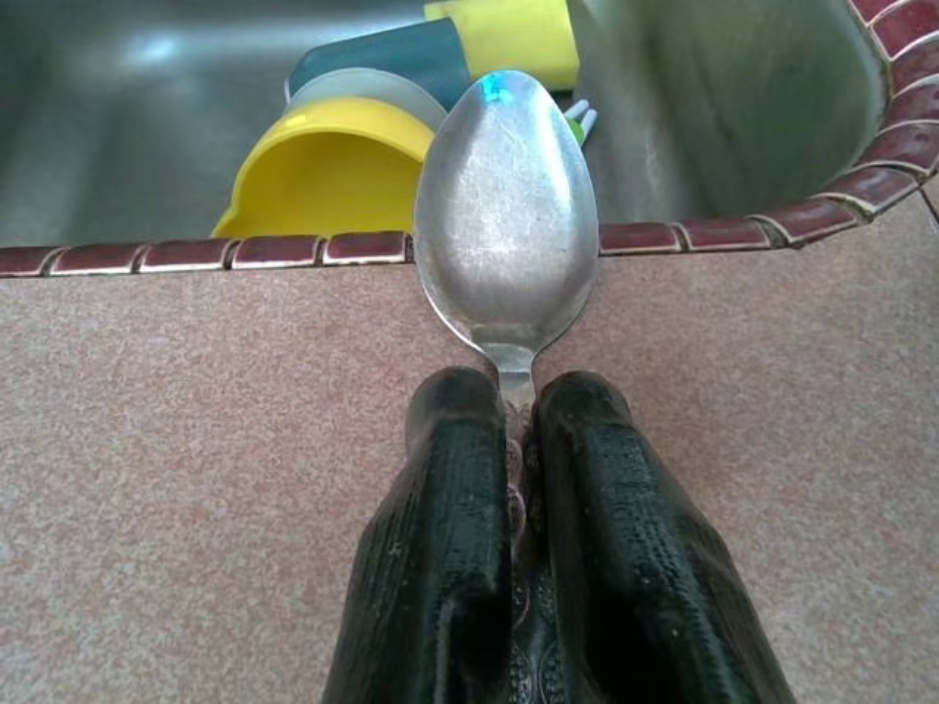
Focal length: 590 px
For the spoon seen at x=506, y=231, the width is 3.8 centimetres.
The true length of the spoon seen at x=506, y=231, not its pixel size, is 6.6 centimetres.
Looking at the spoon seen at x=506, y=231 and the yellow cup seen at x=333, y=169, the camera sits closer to the spoon.
